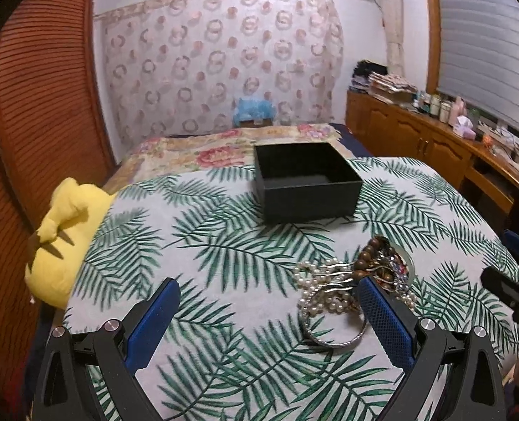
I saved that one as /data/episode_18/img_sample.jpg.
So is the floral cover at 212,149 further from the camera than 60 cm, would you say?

yes

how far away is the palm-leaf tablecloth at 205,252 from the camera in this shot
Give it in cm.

25.1 cm from the camera.

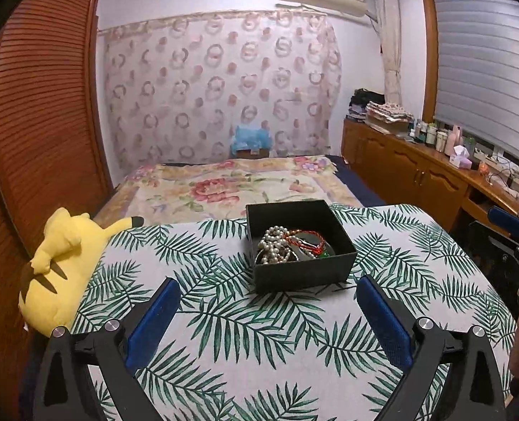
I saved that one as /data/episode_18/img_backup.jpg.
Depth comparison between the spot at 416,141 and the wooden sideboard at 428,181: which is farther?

The spot at 416,141 sits farther back.

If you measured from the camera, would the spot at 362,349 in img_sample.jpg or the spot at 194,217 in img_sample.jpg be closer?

The spot at 362,349 in img_sample.jpg is in front.

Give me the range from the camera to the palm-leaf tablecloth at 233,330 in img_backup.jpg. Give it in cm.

Its depth is about 22.3 cm.

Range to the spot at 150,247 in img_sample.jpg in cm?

Depth: 25.8 cm.

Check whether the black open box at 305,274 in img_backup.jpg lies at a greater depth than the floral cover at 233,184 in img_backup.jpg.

no

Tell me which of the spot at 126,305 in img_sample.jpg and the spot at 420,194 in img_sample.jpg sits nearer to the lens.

The spot at 126,305 in img_sample.jpg is nearer the lens.

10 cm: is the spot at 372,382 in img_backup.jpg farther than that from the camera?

yes

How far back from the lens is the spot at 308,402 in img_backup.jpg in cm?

I'd estimate 14.7 cm.

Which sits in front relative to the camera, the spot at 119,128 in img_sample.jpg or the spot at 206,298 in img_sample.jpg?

Going with the spot at 206,298 in img_sample.jpg.

